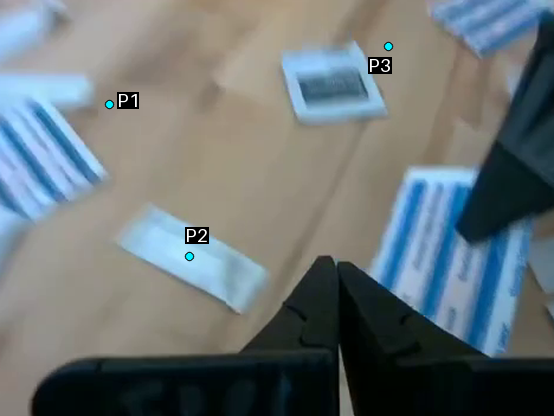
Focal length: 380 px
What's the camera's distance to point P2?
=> About 16.2 cm.
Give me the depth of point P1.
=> About 20.2 cm.
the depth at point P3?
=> About 23.7 cm.
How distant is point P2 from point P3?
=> About 17.9 cm.
